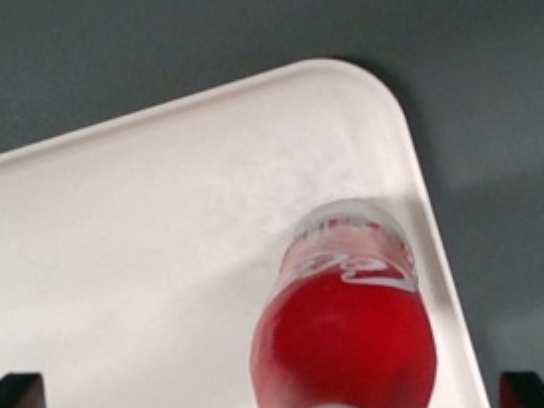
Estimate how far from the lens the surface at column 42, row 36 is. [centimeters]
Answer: Roughly 30.9 centimeters.
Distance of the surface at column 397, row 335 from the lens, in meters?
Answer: Roughly 0.207 meters.
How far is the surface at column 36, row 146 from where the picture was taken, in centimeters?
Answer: Roughly 31.8 centimeters.
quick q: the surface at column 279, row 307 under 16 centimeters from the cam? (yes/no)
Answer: No.
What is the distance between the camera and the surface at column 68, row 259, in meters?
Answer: Roughly 0.325 meters.
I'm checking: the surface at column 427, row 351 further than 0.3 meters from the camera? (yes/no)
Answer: No.
